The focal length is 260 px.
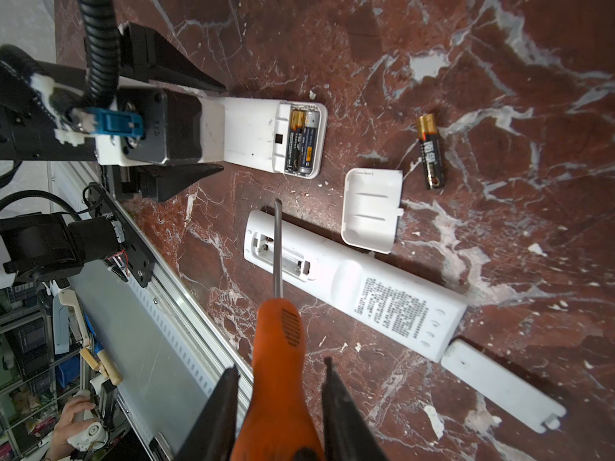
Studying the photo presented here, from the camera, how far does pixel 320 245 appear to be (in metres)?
0.216

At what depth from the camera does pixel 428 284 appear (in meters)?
0.187

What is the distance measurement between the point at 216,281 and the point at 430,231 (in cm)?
24.7

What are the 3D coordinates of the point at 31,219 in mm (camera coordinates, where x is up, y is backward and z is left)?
(14, -302, 364)

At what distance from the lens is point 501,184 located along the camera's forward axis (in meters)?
0.165

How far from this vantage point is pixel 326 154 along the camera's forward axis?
212 millimetres

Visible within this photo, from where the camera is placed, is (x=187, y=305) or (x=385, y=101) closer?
(x=385, y=101)

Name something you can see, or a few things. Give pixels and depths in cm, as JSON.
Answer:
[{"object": "orange screwdriver", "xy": [277, 327], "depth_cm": 9.7}]

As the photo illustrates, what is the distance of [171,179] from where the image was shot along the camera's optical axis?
199 millimetres

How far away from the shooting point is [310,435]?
68 millimetres

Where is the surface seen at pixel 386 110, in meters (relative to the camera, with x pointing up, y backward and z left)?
(0.076, -0.185, -0.052)

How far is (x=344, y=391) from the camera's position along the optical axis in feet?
0.261

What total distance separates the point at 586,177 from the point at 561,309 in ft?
0.229

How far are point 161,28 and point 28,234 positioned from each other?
0.292 m

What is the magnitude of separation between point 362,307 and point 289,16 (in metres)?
0.216

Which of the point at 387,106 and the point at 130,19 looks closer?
the point at 387,106

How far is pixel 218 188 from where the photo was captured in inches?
11.03

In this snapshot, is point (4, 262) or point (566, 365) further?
point (4, 262)
